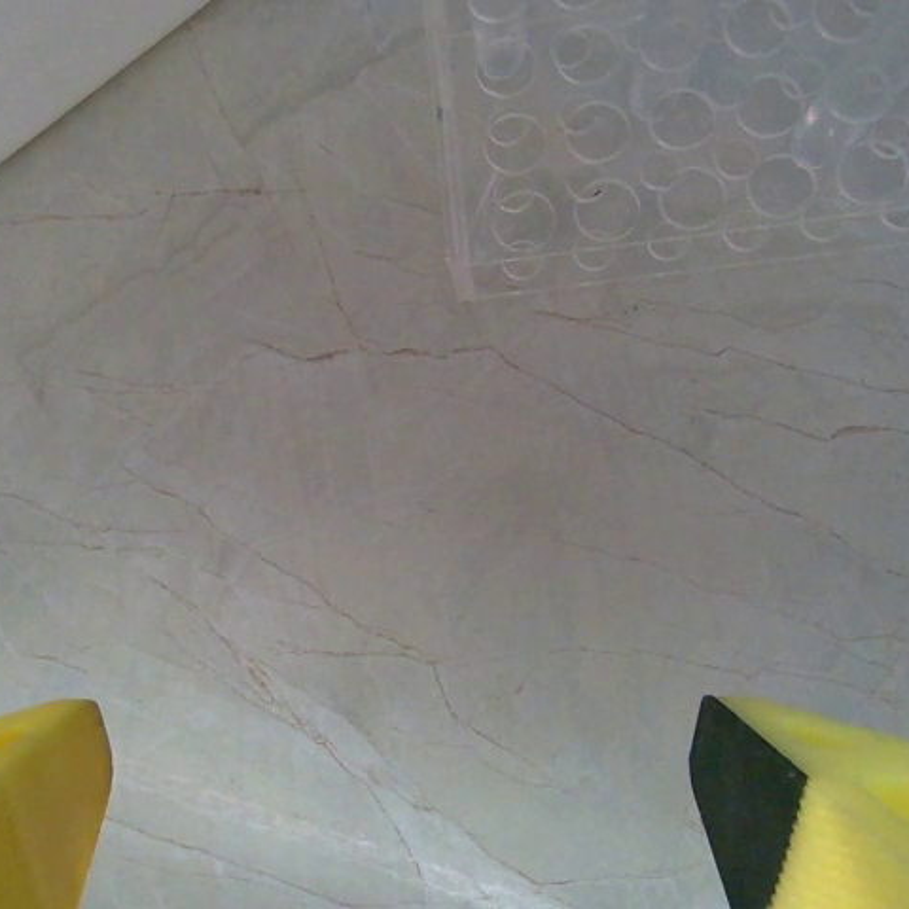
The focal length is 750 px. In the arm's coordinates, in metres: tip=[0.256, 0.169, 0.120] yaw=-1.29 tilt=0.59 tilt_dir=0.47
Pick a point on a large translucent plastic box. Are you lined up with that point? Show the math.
Large translucent plastic box: pixel (627, 137)
Going straight down, the gripper lands at: (450, 634)
Offset right in the image ≈ 0.046 m
Offset up in the image ≈ 0.119 m
Image right, in the arm's axes = (cos(yaw), sin(yaw)) = (cos(-1.29), sin(-1.29)) = (0.277, -0.961)
Image up, in the arm's axes = (-sin(yaw), cos(yaw)) = (0.961, 0.277)
Move = offset right × image right + offset up × image up = 0.046 × (0.277, -0.961) + 0.119 × (0.961, 0.277) = (0.127, -0.011) m
Target = tip + move = (0.256, 0.169) + (0.127, -0.011) = (0.383, 0.158) m
Length of the move = √(0.127² + (-0.011)²) = 0.127 m
Lined up (within 0.02 m)? 0.127 ≥ 0.02, so no
